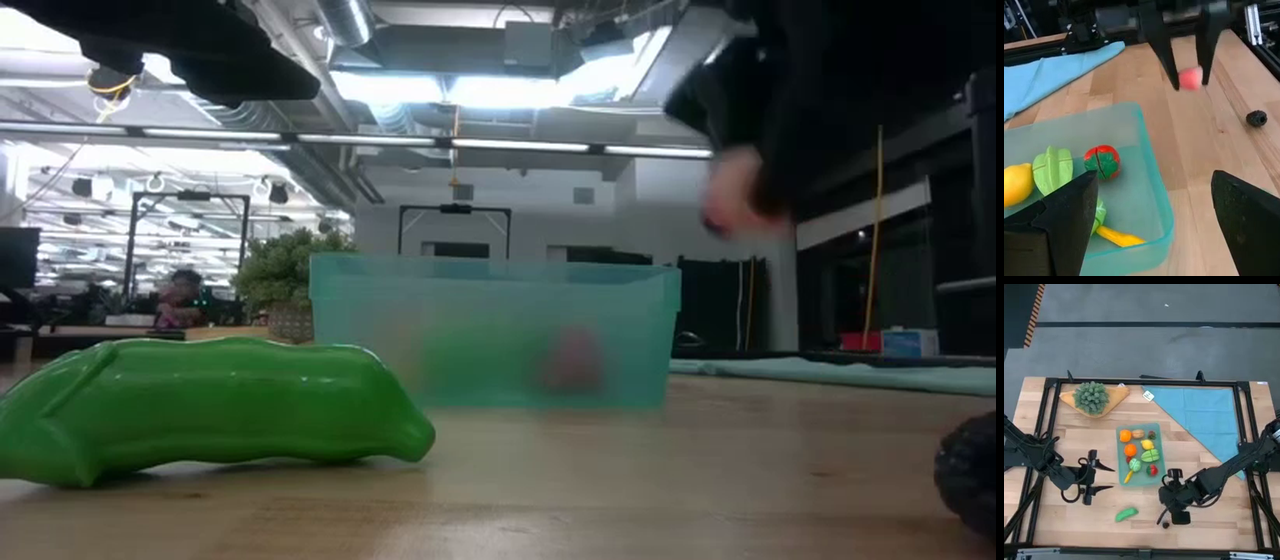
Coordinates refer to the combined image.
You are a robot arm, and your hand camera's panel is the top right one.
- Quick one: depth of the small pink-red round fruit located at <1190, 77>?
- approximately 28.4 cm
- Tell me how wide the small pink-red round fruit located at <1190, 77> is.
- approximately 2.6 cm
- How wide is the tomato located at <1102, 162>, so I know how far to open the claw?
- approximately 4.3 cm
- Not the pixel distance, the real one: how far is the lemon located at <1012, 184> from the tomato located at <1102, 162>?
- approximately 10.7 cm
